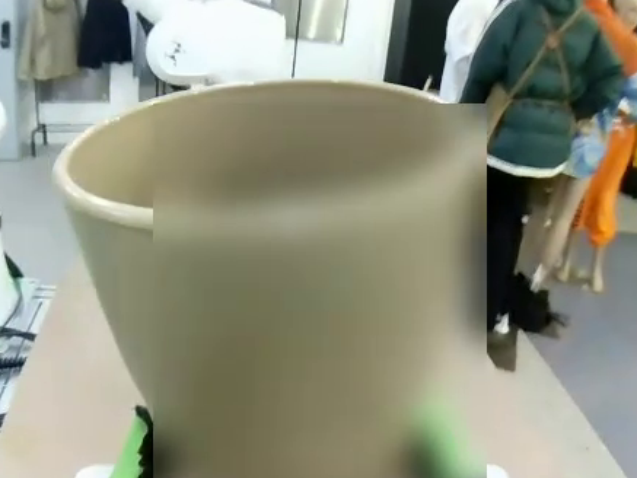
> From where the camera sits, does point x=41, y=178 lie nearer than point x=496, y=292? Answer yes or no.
No
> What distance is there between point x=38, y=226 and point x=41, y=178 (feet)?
2.6 ft
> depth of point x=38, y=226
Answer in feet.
8.6 ft
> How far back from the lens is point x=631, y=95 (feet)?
5.9 ft
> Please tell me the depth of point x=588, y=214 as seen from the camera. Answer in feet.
8.5 ft
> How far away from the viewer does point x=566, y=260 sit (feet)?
9.0 ft
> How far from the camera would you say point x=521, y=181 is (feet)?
6.2 ft
